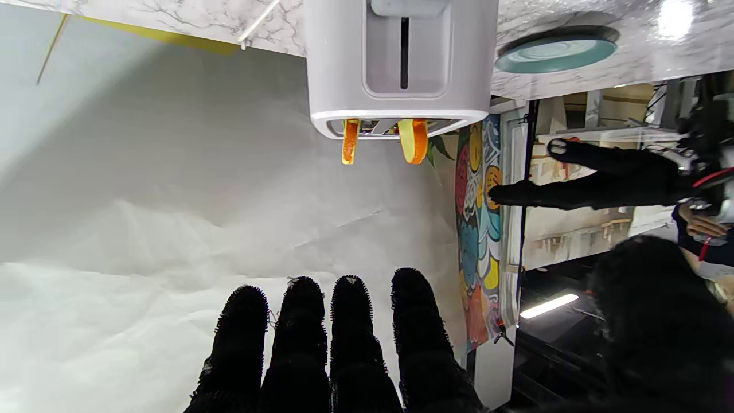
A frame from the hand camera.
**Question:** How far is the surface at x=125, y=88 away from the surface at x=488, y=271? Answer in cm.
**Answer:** 134.6 centimeters

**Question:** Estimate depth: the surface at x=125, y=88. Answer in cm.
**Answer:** 64.2 centimeters

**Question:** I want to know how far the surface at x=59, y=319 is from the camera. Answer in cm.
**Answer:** 56.9 centimeters

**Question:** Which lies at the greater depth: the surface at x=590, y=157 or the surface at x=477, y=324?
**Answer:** the surface at x=477, y=324

